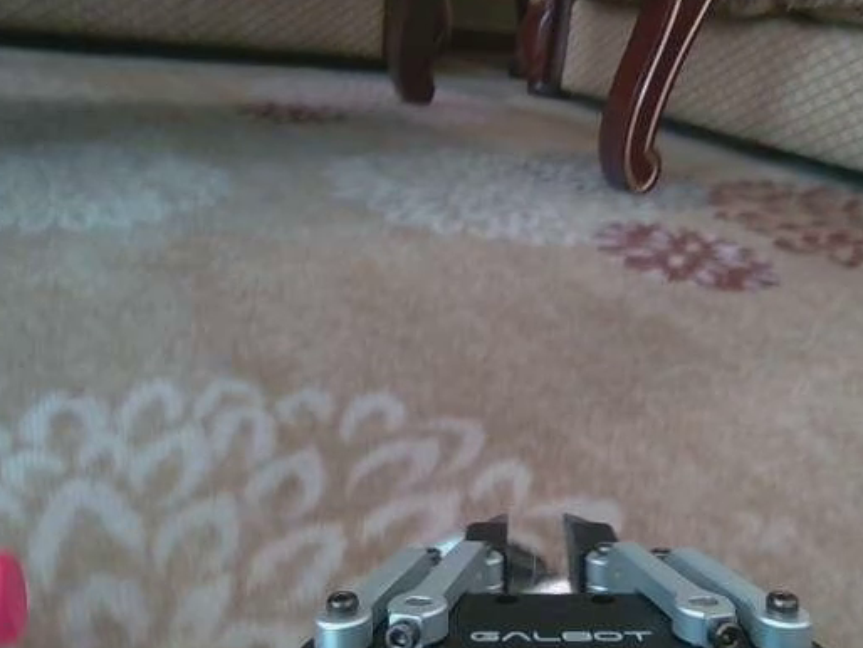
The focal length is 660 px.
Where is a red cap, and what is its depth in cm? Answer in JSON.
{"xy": [7, 581], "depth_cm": 21.6}
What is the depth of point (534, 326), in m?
0.535
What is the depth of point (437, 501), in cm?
34.0
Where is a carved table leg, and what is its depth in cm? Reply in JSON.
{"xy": [415, 37], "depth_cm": 137.7}
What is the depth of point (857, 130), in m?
1.174
